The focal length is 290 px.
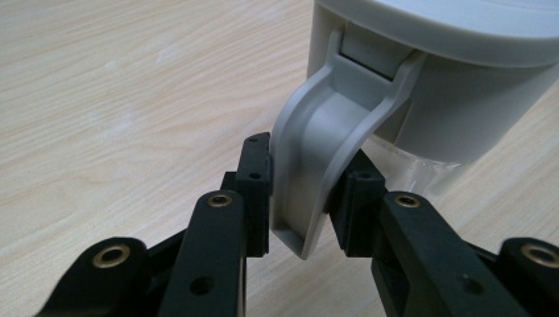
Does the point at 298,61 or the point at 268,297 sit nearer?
the point at 268,297

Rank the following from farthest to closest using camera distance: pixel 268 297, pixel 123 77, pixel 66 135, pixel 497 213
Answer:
1. pixel 123 77
2. pixel 66 135
3. pixel 497 213
4. pixel 268 297

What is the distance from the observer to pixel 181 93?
0.690ft

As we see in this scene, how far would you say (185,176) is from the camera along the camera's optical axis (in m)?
0.169

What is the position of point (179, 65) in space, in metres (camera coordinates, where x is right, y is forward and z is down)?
(-0.080, 0.229, -0.075)

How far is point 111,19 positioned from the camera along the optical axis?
0.890 feet

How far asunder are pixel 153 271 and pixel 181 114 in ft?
0.492

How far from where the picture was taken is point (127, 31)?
259 millimetres

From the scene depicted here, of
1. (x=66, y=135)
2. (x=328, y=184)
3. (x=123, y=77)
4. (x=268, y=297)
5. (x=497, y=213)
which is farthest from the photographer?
(x=123, y=77)

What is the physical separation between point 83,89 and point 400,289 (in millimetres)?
245

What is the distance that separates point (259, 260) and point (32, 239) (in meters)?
0.121

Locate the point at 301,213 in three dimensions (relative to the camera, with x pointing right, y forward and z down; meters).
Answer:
(0.007, 0.098, 0.019)

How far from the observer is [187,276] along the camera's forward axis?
0.052 meters

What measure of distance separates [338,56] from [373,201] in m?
0.044

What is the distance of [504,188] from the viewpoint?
0.528 ft

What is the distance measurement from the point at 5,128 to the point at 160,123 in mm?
106

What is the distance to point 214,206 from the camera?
7.3 centimetres

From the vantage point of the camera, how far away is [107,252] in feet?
0.197

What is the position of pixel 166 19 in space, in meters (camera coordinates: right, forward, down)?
(-0.107, 0.269, -0.132)

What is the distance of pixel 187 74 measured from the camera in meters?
0.222

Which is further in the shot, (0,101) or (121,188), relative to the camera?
(0,101)
